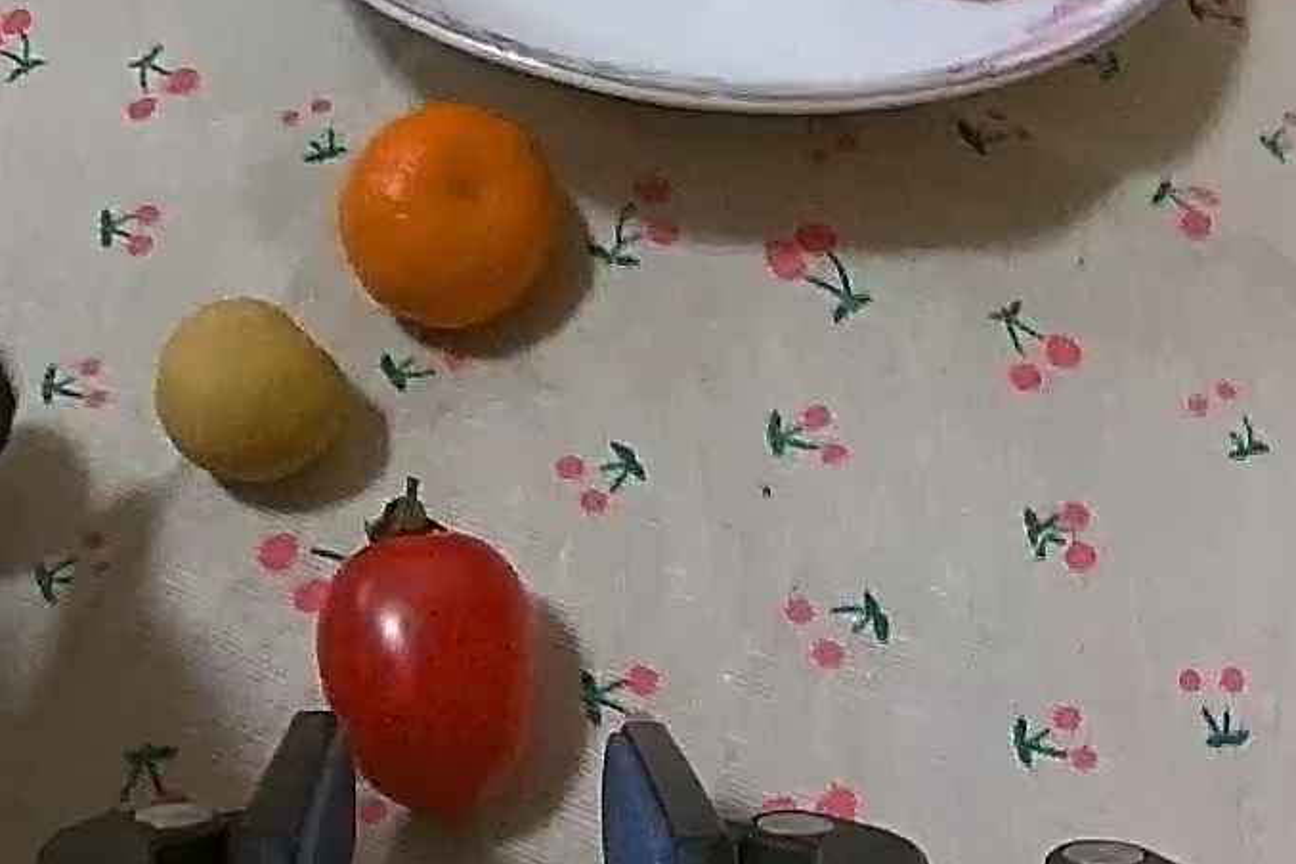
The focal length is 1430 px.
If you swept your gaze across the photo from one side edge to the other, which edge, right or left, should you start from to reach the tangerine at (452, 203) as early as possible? left
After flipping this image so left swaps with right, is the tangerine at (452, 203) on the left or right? right
